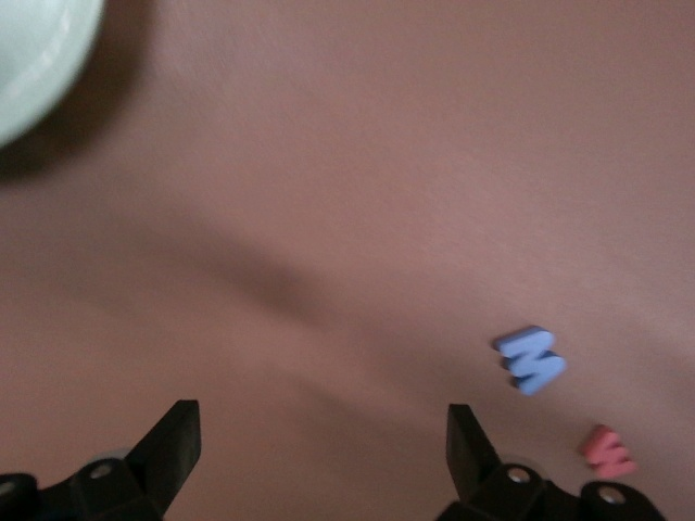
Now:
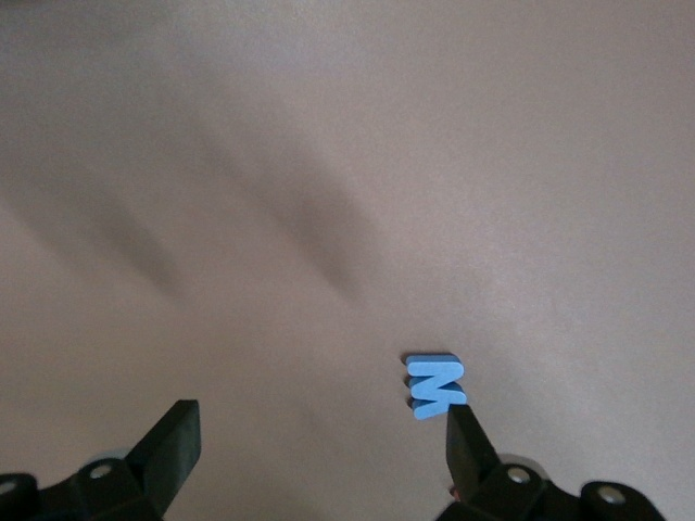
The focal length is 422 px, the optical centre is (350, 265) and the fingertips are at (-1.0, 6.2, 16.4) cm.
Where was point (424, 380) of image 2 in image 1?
[519, 358]
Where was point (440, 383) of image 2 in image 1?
[535, 356]
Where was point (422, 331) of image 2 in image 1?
[501, 315]
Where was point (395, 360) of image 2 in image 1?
[487, 348]
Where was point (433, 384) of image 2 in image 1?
[528, 359]
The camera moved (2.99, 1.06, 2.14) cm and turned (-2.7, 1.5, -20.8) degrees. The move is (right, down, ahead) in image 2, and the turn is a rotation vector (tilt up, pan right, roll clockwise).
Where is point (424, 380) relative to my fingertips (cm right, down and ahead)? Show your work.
Same point in image 1: (519, 358)
Lens distortion: small
Without the rotation = (519, 358) rotated by (2.7, -1.5, 20.8) degrees = (465, 388)
Shift in x = 465 - 424 = 41 px
Pixels from centre = 465 - 350 = 115 px
Depth = (focal length * move right - pixels from centre * move ahead) / shift = (422 * 2.99 - 115 * 2.14) / 41 = (1261.78 - 246.1) / 41 = 1015.68 / 41 = 24.8 cm
Right of the camera = (x - centre x) * depth / focal length = (424 - 350) * 24.8 / 422 = 4.3 cm
Down from the camera = (y - centre y) * depth / focal length = (380 - 265) * 24.8 / 422 = 6.8 cm
From the fingertips = (right, down, depth) - fingertips = (4.3, 6.8, 24.8) - (-1.0, 6.2, 16.4) = (5.3, 0.6, 8.4) cm
If I closed now, would that point be between the fingertips? no
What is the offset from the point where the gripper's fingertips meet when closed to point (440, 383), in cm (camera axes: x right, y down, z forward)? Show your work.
Same point in image 1: (535, 356)
Lens distortion: small
Without the rotation = (535, 356) rotated by (2.7, -1.5, 20.8) degrees = (480, 391)
Shift in x = 480 - 440 = 40 px
Pixels from centre = 480 - 350 = 130 px
Depth = (focal length * move right - pixels from centre * move ahead) / shift = (422 * 2.99 - 130 * 2.14) / 40 = (1261.78 - 278.2) / 40 = 983.58 / 40 = 24.6 cm
Right of the camera = (x - centre x) * depth / focal length = (440 - 350) * 24.6 / 422 = 5.2 cm
Down from the camera = (y - centre y) * depth / focal length = (383 - 265) * 24.6 / 422 = 6.9 cm
From the fingertips = (right, down, depth) - fingertips = (5.2, 6.9, 24.6) - (-1.0, 6.2, 16.4) = (6.2, 0.7, 8.2) cm
If I closed now, would that point be between the fingertips? no
